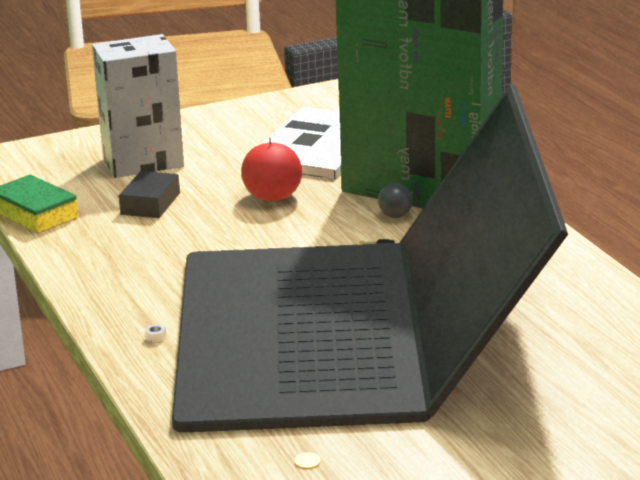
**How far is the spot at pixel column 174, row 460 from the nut at column 155, row 333? Measure in m. A rough figure will do. Reply in plain English.**
The segment joining the spot at pixel column 174, row 460 and the nut at column 155, row 333 has a length of 0.2 m.

**What distance separates the spot at pixel column 182, row 82 from the camera? Measure in m. A rough figure will do. Reply in plain English.**
The range from the camera to the spot at pixel column 182, row 82 is 3.5 m.

**How big is the depth gap between the box at column 138, row 105 and the laptop at column 370, row 302? Measure in m. A rough figure will do. Reply in plain English.**
The depth of the box at column 138, row 105 exceeds that of the laptop at column 370, row 302 by 0.3 m.

**depth of the sponge at column 37, row 203
Measure in m. A rough figure will do. Reply in plain English.**
The camera is separated from the sponge at column 37, row 203 by 2.0 m.

**What's the range from the camera to the nut at column 155, row 333? Measure in m. A rough figure will do. Reply in plain English.**
From the viewpoint of this photo, the nut at column 155, row 333 is 1.8 m away.

